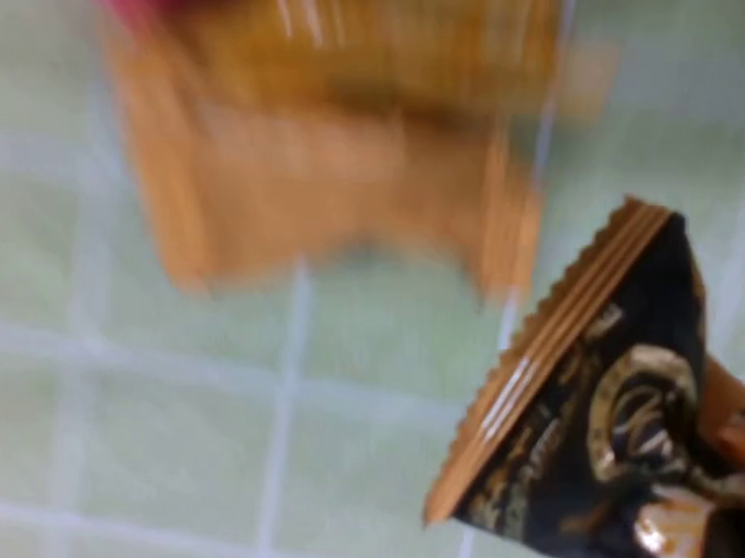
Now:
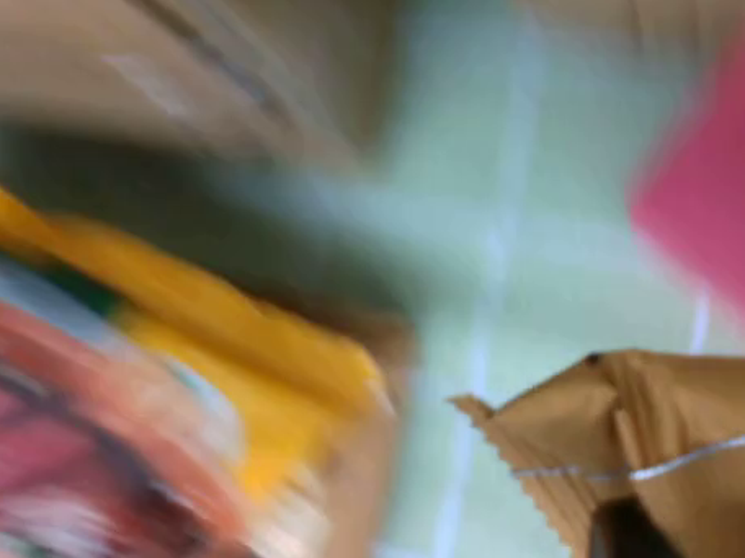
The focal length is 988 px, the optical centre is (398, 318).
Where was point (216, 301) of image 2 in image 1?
out of view
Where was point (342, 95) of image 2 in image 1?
out of view
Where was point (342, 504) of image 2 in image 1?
out of view
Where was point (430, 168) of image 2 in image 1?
out of view
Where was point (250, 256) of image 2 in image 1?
out of view
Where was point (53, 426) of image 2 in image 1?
out of view
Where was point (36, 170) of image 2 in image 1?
out of view
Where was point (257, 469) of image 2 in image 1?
out of view
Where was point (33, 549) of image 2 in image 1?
out of view
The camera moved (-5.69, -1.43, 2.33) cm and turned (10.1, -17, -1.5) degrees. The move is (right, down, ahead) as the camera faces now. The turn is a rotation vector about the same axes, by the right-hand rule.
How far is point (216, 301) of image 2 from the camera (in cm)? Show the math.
Match in image 1: out of view, so can't triangulate
Estimated depth ≈ 23.7 cm
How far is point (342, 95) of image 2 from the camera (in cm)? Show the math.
Match in image 1: out of view, so can't triangulate
Estimated depth ≈ 22.8 cm
